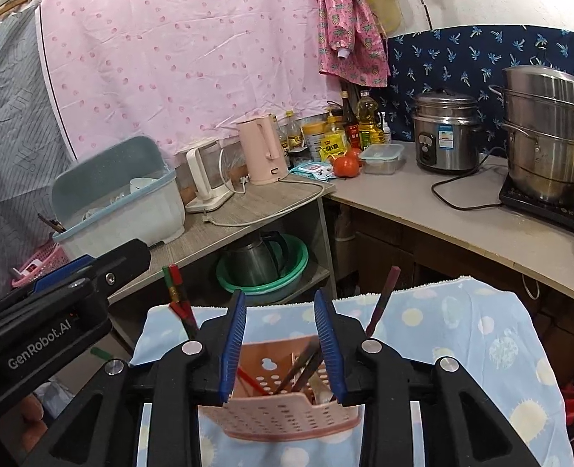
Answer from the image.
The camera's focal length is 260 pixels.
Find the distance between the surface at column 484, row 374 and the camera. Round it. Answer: 10 inches
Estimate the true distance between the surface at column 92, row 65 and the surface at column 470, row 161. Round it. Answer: 51 inches
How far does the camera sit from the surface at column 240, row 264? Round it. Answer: 35 inches
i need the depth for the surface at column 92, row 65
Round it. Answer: 22 inches
